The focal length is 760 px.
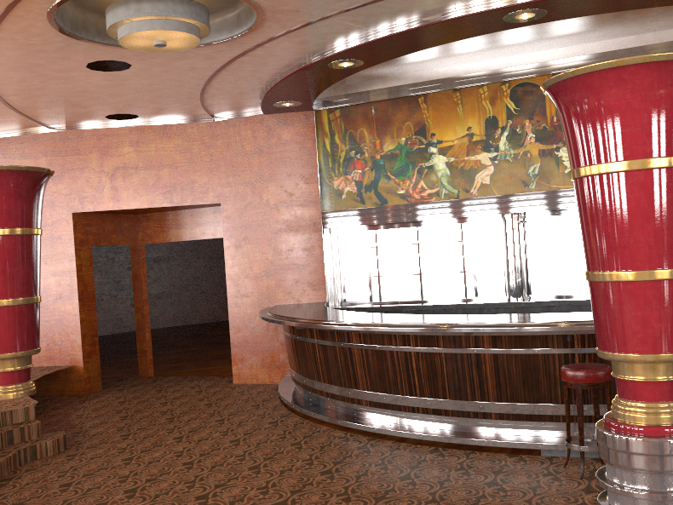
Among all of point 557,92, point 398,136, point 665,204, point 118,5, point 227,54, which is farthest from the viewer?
point 398,136

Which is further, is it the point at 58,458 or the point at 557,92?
the point at 58,458

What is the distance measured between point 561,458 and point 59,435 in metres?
4.52

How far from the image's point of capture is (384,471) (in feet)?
18.7

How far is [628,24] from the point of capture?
781 centimetres

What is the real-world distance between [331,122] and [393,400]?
14.2 feet

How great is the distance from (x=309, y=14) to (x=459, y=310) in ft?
13.8

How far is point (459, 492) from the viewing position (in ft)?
16.7

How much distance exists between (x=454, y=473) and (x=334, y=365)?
2072 mm

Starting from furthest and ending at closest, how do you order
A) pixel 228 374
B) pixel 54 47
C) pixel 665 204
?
pixel 228 374, pixel 54 47, pixel 665 204

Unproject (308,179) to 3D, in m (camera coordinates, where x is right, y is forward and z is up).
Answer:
(-0.36, 9.86, 0.95)

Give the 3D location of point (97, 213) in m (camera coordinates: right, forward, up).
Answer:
(-3.34, 10.52, 0.55)

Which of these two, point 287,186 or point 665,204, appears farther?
point 287,186

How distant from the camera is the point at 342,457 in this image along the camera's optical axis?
6157mm

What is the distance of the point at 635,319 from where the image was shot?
1583 mm

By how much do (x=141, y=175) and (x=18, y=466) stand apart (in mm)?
4645

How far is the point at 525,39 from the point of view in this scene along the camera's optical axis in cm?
812

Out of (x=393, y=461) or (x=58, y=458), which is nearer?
(x=393, y=461)

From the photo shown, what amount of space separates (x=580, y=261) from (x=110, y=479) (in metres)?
5.71

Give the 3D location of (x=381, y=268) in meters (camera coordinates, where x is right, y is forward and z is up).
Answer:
(0.58, 9.82, -0.21)

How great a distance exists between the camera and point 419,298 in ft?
31.6

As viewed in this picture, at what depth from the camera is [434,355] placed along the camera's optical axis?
21.0 feet

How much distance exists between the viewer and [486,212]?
9016mm
